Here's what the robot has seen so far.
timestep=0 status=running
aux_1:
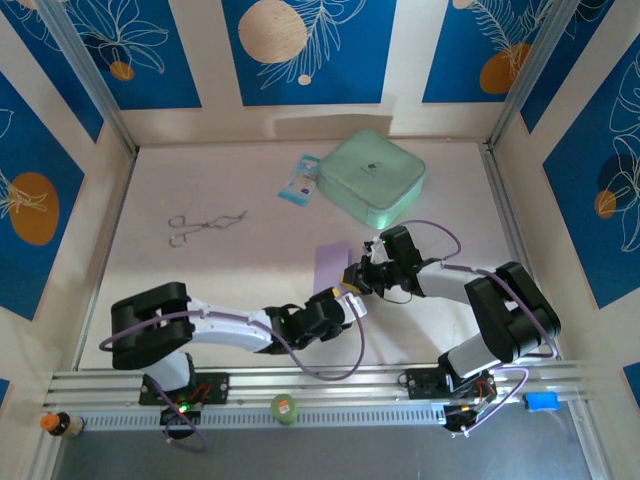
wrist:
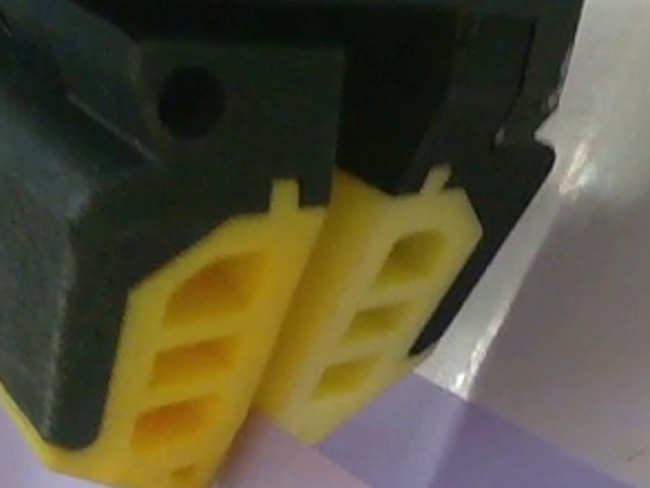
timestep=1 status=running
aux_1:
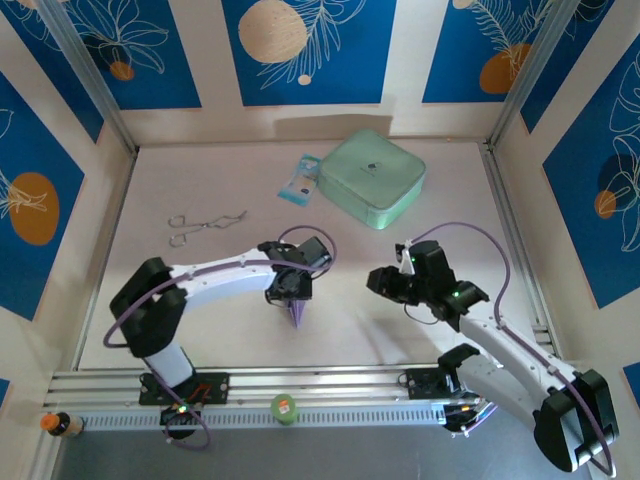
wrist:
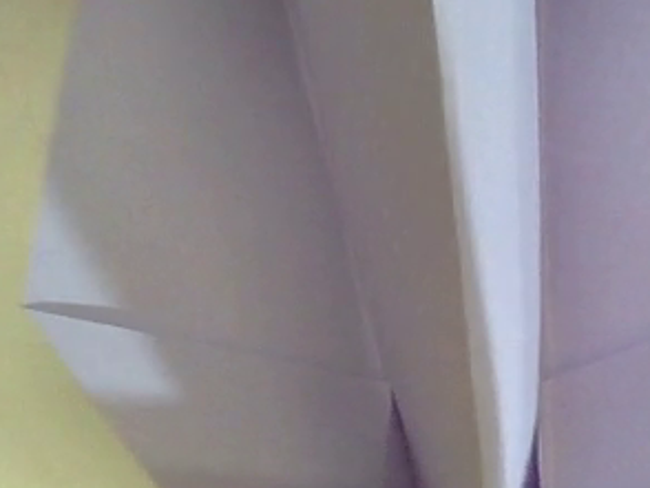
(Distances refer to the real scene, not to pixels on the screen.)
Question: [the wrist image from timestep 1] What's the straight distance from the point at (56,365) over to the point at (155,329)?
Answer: 17 mm

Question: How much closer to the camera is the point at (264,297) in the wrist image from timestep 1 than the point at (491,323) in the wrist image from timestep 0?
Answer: 31 mm

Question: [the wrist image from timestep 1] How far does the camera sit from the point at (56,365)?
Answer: 142 mm

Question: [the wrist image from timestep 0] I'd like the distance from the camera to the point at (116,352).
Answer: 85 mm

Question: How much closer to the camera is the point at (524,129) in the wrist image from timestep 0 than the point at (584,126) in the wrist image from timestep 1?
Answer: 29 mm

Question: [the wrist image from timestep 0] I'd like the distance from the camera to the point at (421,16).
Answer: 85 mm

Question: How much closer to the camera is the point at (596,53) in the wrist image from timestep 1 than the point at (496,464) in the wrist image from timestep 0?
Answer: 27 mm

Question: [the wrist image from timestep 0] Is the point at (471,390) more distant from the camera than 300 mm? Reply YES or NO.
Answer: NO

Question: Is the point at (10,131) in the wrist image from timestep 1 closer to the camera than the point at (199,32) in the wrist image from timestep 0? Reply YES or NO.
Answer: NO

